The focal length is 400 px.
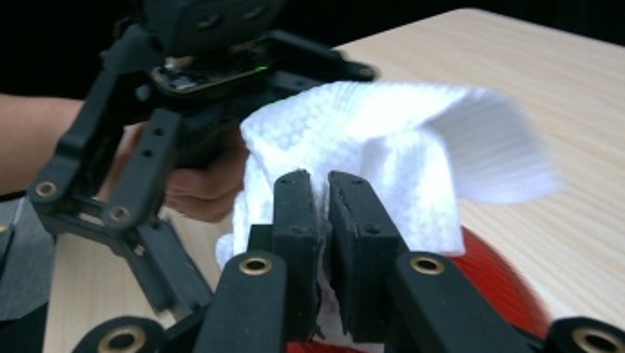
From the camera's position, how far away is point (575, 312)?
0.723ft

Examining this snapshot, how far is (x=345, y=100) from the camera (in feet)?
0.461

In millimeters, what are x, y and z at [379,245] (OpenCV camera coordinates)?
(12, 13, 74)

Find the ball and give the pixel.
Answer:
(504, 277)

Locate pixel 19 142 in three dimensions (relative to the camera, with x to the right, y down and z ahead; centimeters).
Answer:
(-18.7, -2.2, 23.7)

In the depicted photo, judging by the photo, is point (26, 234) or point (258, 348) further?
point (26, 234)

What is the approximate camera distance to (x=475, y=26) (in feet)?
1.839

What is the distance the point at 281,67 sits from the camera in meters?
0.180

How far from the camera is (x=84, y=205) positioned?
11.6cm

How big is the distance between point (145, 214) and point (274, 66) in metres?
0.090

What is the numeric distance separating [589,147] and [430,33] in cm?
29.6

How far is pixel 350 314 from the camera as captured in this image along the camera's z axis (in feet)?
0.259

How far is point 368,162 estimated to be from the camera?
12.6cm

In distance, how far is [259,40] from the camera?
0.170m

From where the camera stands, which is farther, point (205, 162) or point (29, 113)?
point (29, 113)

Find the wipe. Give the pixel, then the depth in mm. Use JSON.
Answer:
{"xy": [406, 140], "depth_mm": 126}

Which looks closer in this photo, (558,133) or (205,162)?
(205,162)

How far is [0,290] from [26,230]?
26.1cm

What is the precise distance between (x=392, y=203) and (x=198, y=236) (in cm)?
21.8
